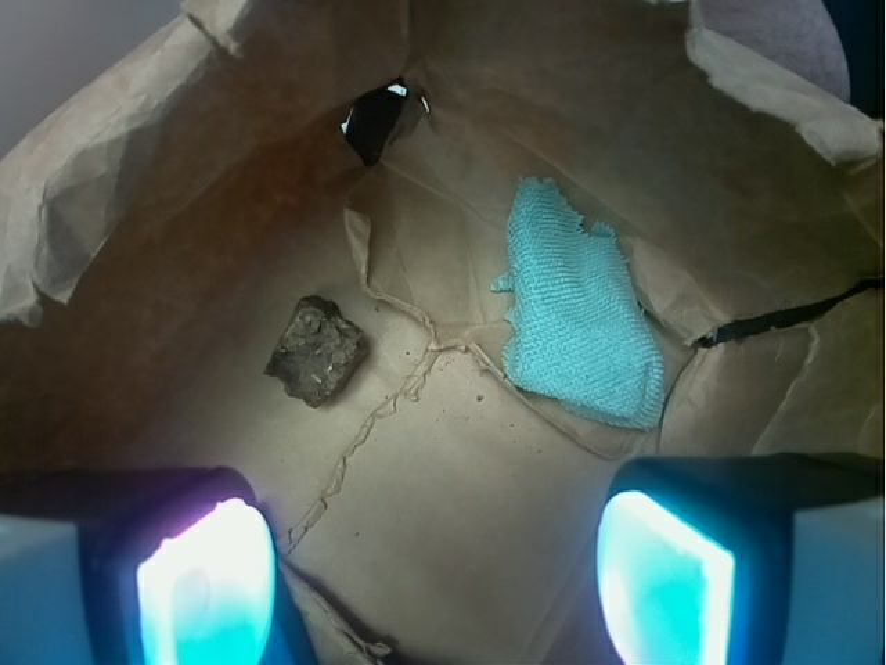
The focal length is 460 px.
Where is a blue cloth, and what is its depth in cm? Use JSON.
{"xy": [579, 306], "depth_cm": 16.3}
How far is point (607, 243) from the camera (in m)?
0.180
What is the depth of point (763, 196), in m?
0.122
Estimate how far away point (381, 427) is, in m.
0.188
